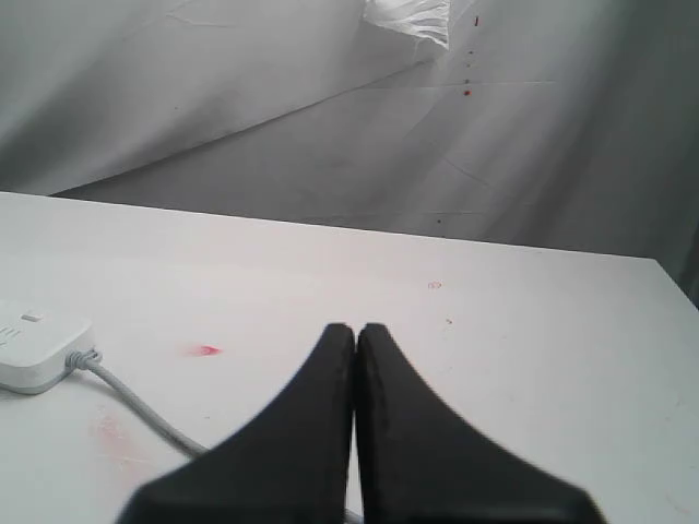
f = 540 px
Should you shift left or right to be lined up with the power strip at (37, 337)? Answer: left
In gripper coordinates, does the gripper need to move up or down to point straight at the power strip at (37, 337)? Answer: down
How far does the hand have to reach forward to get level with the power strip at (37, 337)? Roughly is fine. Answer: around 260mm
